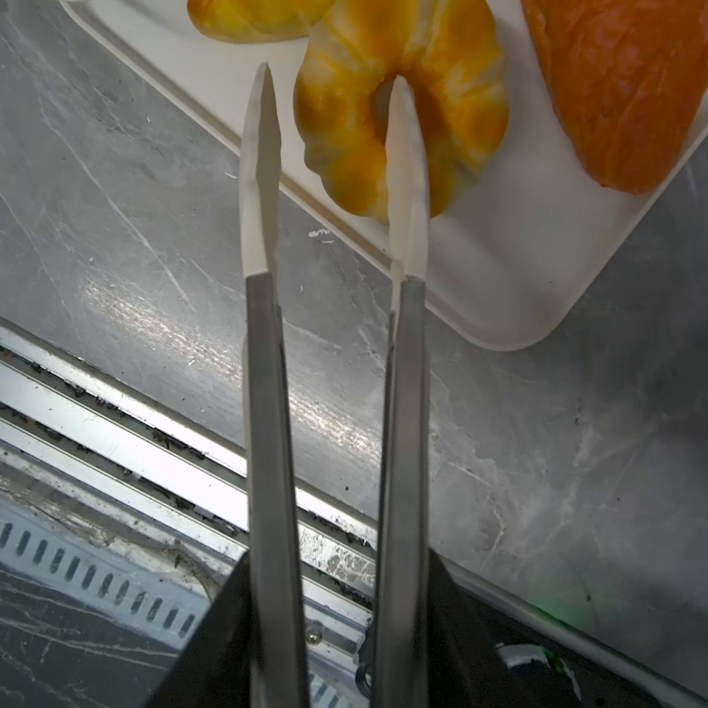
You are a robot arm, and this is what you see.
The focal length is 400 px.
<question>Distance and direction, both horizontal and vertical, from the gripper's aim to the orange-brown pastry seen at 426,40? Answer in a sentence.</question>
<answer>The lateral and vertical move bringing the gripper in line with the orange-brown pastry seen at 426,40 is 3.5 cm right and 11.4 cm up.</answer>
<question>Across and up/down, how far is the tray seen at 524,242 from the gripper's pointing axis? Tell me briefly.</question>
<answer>Shift 10.4 cm right and 3.6 cm up.</answer>
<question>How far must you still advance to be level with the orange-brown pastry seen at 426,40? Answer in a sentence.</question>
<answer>The forward distance from the fingertips along the approach axis to the orange-brown pastry seen at 426,40 is 11.4 cm.</answer>
